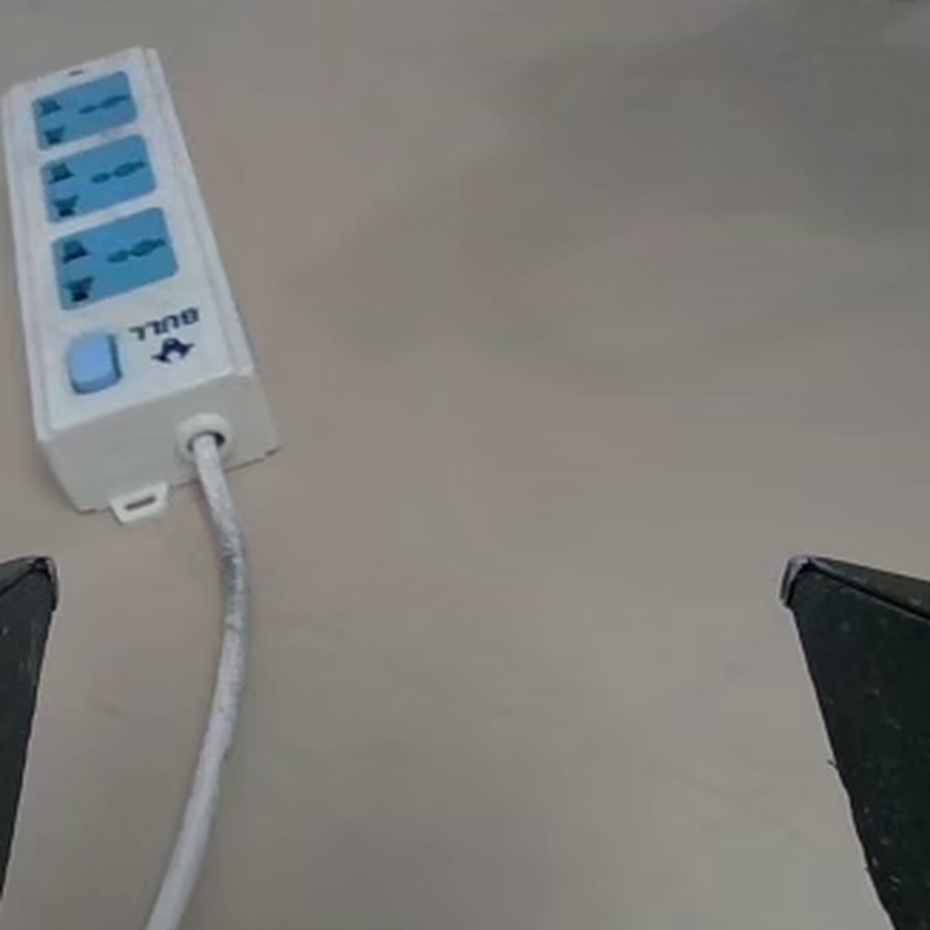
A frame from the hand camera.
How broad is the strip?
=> 5.3 centimeters.
